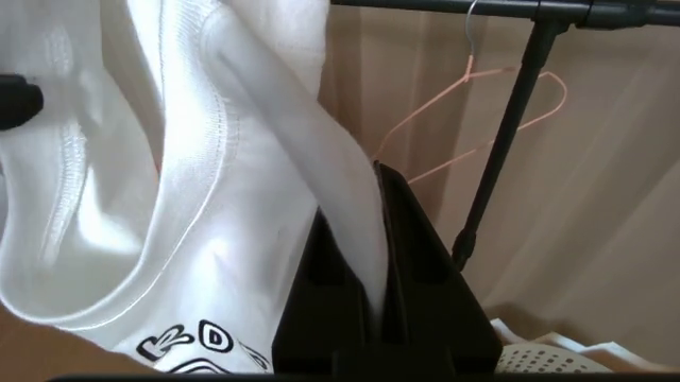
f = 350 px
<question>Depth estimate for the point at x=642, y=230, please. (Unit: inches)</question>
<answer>32.5 in</answer>
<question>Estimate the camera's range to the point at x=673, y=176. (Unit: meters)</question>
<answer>0.701 m</answer>
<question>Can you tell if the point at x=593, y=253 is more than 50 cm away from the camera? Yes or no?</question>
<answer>Yes</answer>
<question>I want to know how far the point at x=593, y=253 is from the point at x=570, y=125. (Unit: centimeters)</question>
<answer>45.4 cm</answer>
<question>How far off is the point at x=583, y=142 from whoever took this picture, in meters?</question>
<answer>0.699 m</answer>
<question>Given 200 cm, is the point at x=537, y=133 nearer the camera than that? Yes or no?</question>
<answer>Yes</answer>
